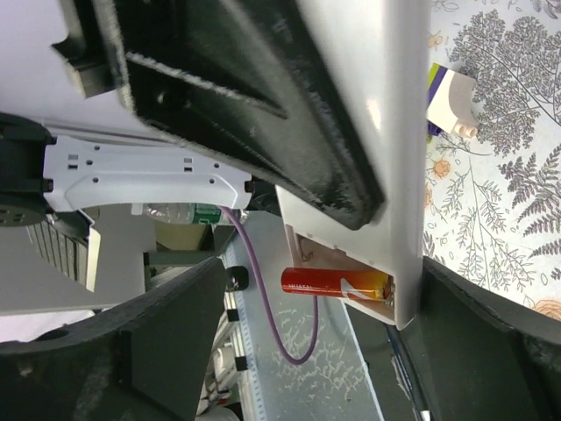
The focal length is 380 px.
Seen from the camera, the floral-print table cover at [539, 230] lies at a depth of 302 millimeters.
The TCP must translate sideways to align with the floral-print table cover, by 177 millimeters to the right.
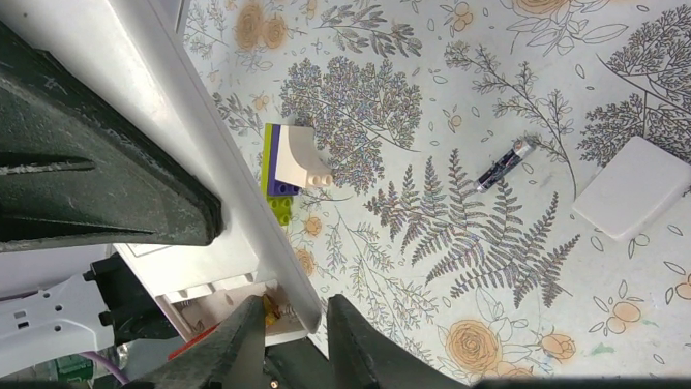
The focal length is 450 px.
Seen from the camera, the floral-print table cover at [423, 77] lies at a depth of 322 millimeters.
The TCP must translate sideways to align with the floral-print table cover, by 91 millimeters to the right.
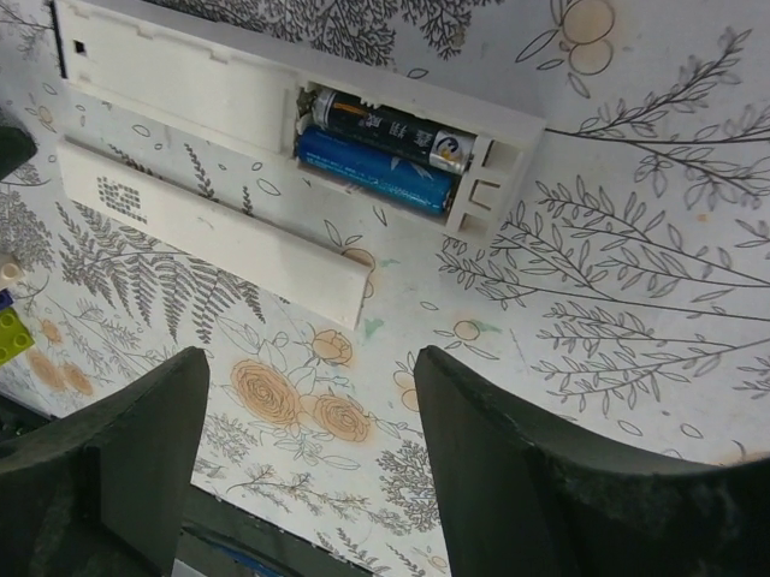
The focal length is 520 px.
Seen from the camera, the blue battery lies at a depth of 131 millimeters.
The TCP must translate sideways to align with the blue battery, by 25 millimeters to the right.
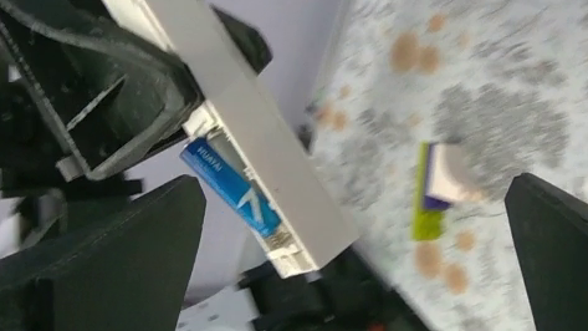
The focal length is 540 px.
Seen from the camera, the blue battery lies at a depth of 187 millimeters.
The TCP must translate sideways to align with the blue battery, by 49 millimeters to the left.
